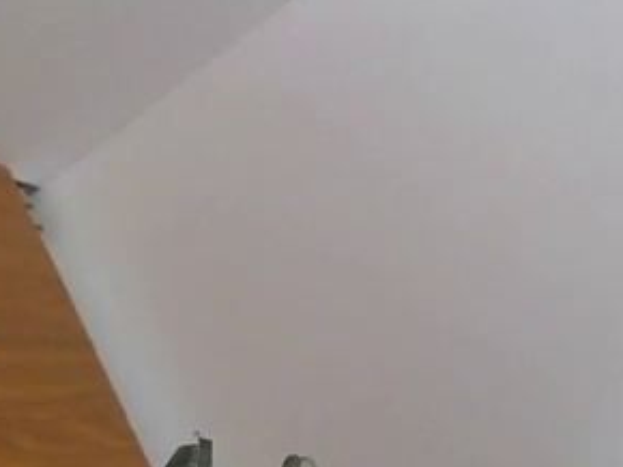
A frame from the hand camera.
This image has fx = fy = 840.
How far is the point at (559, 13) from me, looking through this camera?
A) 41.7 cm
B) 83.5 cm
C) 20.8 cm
B

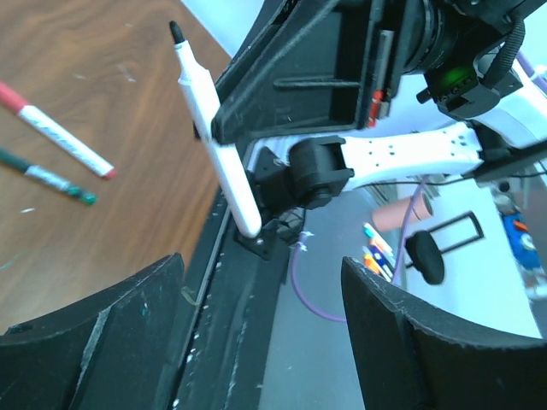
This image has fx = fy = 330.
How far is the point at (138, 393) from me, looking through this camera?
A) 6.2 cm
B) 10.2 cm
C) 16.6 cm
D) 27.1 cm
B

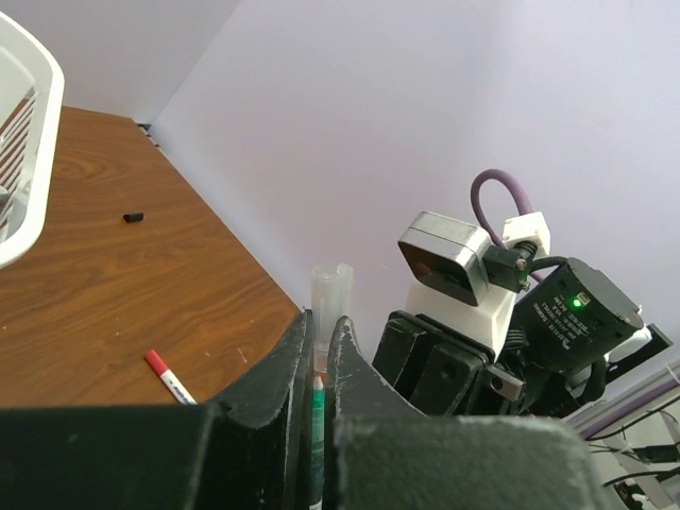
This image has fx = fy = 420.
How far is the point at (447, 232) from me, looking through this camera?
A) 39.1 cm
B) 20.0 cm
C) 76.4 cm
B

